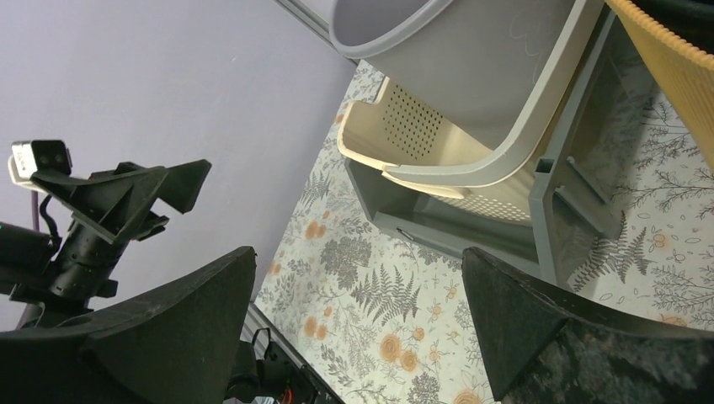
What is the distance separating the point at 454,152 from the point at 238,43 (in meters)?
0.583

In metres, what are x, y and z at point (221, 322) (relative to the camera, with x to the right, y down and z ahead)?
(-0.042, 0.036, 0.111)

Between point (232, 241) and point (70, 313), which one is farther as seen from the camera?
point (232, 241)

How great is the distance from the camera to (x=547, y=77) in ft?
0.898

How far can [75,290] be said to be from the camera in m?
0.404

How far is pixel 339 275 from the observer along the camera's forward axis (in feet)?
2.285

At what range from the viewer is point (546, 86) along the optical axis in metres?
0.273

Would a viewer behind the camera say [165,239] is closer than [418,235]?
No

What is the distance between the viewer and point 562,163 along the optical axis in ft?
0.944

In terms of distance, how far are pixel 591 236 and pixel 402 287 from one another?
281 mm

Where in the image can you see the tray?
(455, 231)

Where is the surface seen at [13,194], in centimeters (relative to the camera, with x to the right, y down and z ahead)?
(-65.3, -2.3, 67.9)

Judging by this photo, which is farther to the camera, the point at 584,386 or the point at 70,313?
the point at 70,313

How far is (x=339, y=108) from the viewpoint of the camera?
959 mm

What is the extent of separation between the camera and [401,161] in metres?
0.534

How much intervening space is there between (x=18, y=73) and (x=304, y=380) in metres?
0.740

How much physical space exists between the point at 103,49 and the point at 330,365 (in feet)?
2.409

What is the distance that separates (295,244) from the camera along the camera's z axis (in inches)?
33.91
